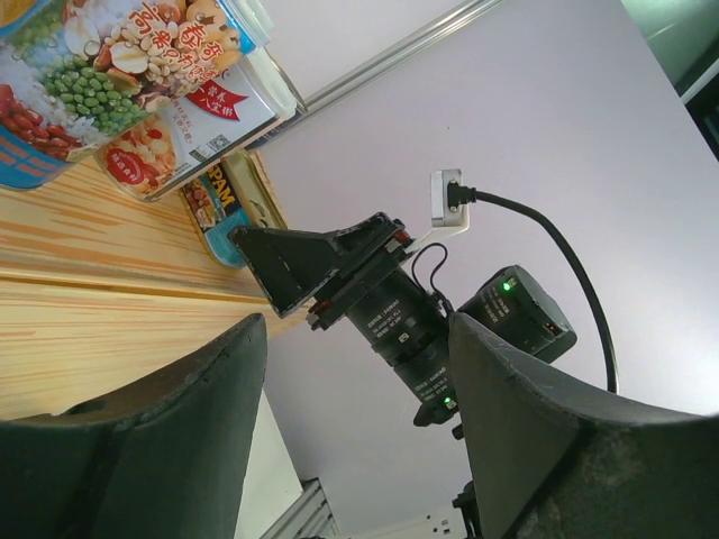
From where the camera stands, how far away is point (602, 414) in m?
0.07

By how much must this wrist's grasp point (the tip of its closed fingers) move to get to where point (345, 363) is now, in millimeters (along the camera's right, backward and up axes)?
(-34, -758, -174)

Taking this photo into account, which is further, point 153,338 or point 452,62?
point 452,62

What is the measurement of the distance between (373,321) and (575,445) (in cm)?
25.1

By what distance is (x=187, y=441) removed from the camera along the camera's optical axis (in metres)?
0.08

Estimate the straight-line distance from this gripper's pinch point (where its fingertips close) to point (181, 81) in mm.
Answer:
135

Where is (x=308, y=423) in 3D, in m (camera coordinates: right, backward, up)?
(-0.115, -0.920, -0.324)

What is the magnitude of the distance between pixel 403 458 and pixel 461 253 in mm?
424

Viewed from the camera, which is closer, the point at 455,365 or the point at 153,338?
the point at 455,365

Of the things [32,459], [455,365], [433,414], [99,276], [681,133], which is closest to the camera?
[32,459]

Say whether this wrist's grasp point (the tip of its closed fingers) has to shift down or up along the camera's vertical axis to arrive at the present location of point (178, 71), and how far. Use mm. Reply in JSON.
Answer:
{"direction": "up", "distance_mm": 104}

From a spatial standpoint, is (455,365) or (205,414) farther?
(455,365)

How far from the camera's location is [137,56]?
17.4 cm

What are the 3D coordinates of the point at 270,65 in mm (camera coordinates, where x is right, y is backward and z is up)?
(-60, -280, 132)

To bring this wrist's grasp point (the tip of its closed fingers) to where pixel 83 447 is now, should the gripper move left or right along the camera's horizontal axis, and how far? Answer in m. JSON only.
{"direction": "left", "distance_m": 0.030}

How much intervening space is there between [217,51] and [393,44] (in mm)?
816

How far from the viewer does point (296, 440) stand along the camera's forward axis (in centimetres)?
92.4

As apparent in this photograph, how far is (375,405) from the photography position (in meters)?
0.89

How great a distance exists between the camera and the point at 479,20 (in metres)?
0.88

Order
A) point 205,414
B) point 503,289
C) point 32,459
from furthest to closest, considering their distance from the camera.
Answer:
1. point 503,289
2. point 205,414
3. point 32,459

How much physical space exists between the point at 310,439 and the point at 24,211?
81.3cm

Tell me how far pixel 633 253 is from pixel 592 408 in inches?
33.12

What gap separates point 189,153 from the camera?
27.9 centimetres

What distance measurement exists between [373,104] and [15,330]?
2.722ft

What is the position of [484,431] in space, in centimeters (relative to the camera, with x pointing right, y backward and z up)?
(3.0, -10.8, -4.0)

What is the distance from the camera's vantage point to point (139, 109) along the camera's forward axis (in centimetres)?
19.4

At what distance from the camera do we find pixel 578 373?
2.598 feet
